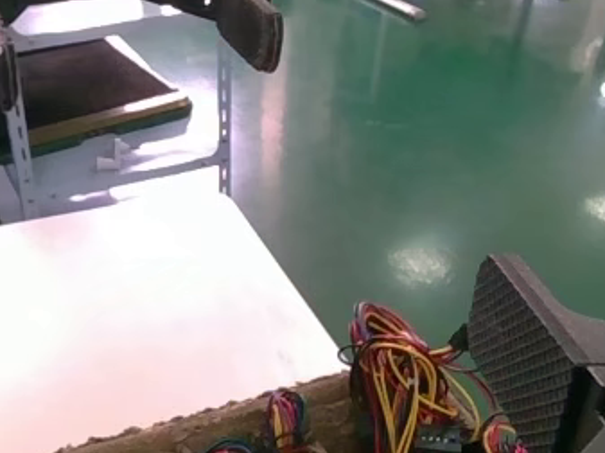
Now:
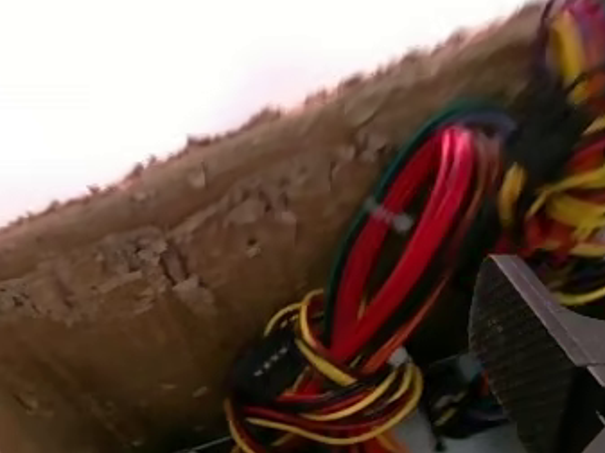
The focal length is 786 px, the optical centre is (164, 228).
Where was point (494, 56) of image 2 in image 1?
[247, 416]
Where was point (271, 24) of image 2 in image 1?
[121, 337]
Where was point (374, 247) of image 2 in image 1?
out of view
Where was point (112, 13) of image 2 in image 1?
out of view
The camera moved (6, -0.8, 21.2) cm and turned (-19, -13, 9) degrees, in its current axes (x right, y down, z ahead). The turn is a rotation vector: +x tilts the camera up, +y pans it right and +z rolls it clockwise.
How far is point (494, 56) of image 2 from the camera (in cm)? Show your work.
Same point in image 1: (247, 416)
Lens distortion: small
With the camera's turn undone = (247, 416) rotated by (19, 13, -9) degrees = (441, 124)
Disparity in y = 124 - 56 = 68 px
Pixels from centre = 124 - 228 = -104 px
Depth = (focal length * move down - pixels from centre * move ahead) / disparity = (786 * (-0.8) - (-104) * 21.2) / 68 = (-628.8 - (-2204.8)) / 68 = 1576 / 68 = 23.2 cm
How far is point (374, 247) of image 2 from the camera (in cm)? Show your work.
Same point in image 1: out of view, so can't triangulate
Depth by eye: about 22.1 cm
